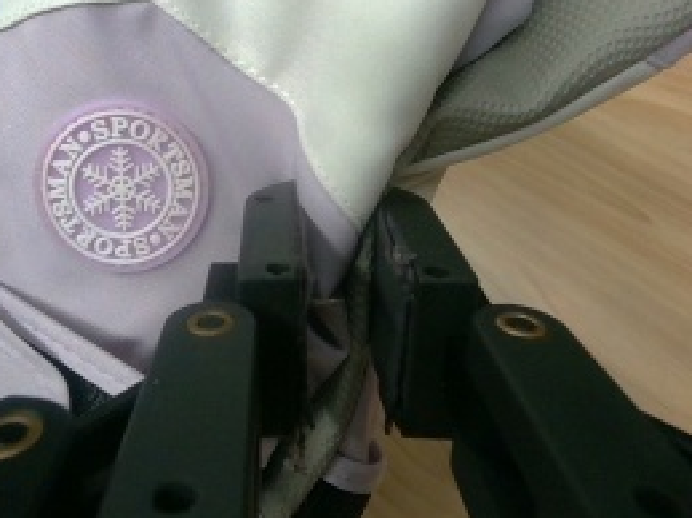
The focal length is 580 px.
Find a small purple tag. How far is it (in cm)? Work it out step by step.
Pixel: (124, 174)
Opposite edges: (66, 128), (183, 245)
Size in the image = √((183 − 66)² + (245 − 128)²) = 165 px
True size ≈ 2.9 cm
Depth = focal length × true size / size in the image = 580 × 2.9 / 165 = 10.2 cm
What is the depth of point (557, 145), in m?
0.302
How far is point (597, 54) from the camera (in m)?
0.092
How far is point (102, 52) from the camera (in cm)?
9.9
